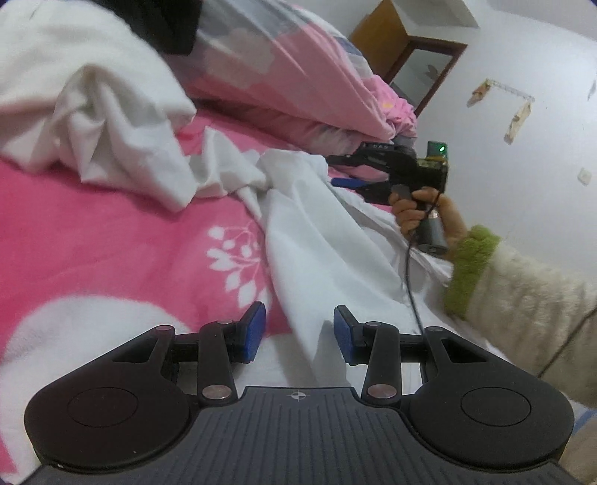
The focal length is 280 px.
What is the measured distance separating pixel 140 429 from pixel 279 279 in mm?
147

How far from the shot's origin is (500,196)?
137.7 centimetres

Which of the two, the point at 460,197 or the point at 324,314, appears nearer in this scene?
the point at 324,314

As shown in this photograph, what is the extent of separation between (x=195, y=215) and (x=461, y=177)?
1.900 m

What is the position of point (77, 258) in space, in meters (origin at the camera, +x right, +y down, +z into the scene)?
(-0.109, 0.005, 0.104)

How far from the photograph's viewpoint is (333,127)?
0.720m

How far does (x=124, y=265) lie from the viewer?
0.123 m

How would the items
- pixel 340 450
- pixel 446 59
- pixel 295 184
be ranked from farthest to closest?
1. pixel 446 59
2. pixel 295 184
3. pixel 340 450

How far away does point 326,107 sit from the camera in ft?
1.891

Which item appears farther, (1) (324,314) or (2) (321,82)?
(2) (321,82)

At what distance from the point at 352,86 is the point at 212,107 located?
31.0cm

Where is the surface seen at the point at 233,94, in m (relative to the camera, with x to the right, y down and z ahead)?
(-0.133, -0.304, 0.484)

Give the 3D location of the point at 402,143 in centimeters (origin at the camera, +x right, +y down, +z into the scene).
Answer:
(43.2, -44.0, 106.5)

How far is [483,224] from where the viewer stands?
4.780ft

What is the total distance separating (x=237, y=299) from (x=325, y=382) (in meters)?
0.070

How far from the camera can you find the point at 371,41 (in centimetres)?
199.6

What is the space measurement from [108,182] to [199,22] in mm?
376

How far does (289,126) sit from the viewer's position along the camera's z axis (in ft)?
2.151

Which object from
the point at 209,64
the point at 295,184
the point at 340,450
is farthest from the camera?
the point at 209,64

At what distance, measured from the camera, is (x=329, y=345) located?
0.153 m

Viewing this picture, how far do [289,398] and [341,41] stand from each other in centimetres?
66.9

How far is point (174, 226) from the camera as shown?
0.175 m

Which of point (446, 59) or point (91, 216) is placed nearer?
point (91, 216)
